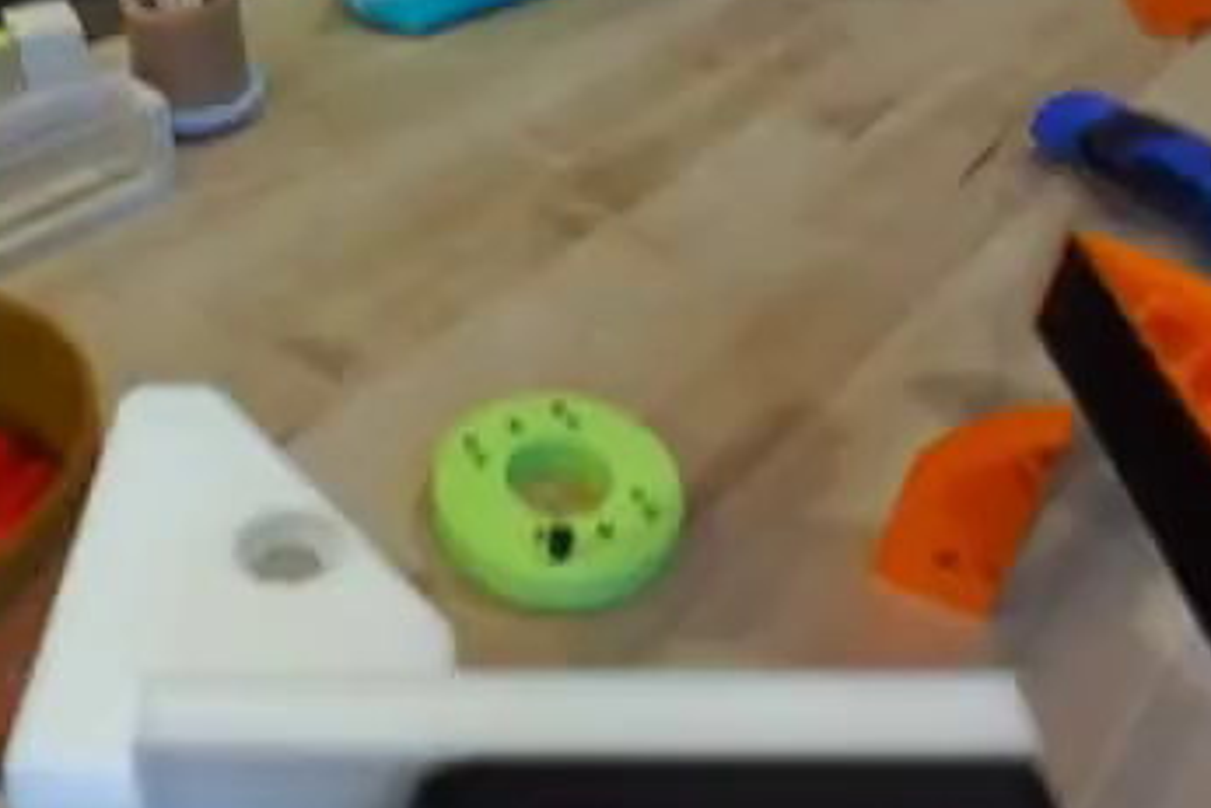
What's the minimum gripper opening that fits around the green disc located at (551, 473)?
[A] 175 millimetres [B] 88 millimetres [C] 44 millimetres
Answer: [B]
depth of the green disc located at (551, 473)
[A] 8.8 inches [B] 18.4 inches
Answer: [B]
